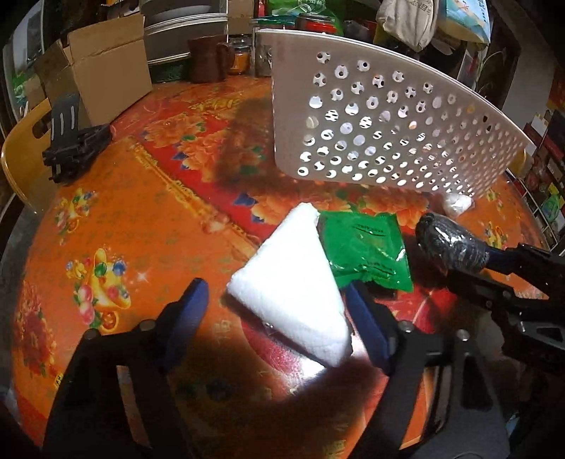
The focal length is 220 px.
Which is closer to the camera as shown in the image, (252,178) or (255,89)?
(252,178)

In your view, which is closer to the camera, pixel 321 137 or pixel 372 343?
pixel 372 343

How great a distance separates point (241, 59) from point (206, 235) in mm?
453

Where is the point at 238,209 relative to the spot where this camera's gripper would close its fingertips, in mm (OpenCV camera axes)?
(-30, -47, 42)

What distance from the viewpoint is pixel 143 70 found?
31.2 cm

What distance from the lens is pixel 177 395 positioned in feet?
0.286

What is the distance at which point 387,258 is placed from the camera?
0.134 metres

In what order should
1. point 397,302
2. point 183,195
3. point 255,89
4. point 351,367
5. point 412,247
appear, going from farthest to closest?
point 255,89 → point 183,195 → point 412,247 → point 397,302 → point 351,367

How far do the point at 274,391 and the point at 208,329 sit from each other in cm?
5.3

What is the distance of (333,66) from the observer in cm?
9.7

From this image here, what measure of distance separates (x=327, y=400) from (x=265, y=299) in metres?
0.073

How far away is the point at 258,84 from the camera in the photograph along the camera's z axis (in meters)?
0.370

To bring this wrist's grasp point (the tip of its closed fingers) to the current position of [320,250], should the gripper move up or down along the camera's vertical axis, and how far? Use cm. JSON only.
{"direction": "up", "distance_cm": 2.0}

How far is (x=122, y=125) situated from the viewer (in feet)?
0.896

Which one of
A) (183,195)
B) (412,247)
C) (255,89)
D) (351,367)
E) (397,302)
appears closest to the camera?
(351,367)

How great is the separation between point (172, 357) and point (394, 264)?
0.138 meters

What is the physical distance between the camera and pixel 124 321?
0.110m

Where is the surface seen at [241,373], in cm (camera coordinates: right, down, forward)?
(-1.9, 8.4, 10.1)

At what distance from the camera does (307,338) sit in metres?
0.097

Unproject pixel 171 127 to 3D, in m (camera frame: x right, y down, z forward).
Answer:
(-0.145, -0.135, 0.256)

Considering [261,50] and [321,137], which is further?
[261,50]

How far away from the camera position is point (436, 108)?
0.336ft

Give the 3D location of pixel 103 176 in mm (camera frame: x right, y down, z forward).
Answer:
(-205, -58, 195)

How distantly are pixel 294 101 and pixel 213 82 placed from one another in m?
0.379

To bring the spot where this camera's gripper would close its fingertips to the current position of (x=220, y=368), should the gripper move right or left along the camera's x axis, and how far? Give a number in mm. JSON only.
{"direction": "left", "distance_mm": 32}

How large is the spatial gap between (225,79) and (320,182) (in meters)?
0.380

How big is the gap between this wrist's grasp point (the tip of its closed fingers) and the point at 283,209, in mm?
64
